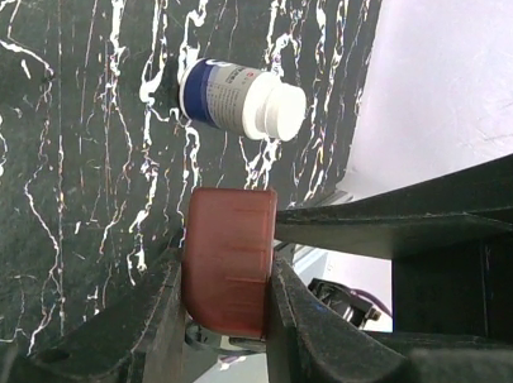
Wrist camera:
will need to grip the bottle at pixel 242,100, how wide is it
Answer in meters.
0.046
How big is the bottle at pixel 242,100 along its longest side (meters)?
0.095
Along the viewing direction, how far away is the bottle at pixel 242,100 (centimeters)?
34.9
